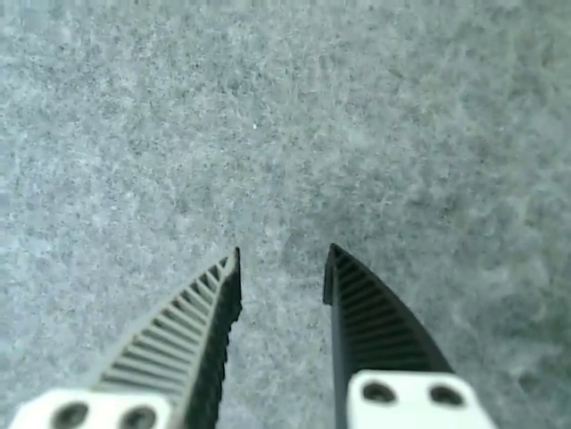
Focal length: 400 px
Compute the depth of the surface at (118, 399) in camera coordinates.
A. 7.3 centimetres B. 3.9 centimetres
A.
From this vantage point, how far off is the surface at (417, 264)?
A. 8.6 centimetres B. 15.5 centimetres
B.
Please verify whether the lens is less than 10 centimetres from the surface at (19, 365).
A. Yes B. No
B.
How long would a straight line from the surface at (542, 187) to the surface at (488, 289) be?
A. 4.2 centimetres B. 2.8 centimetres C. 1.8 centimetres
A.
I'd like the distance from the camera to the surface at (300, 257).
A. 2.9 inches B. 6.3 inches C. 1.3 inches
B.
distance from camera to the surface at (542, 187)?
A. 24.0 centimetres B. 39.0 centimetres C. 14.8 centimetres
C.
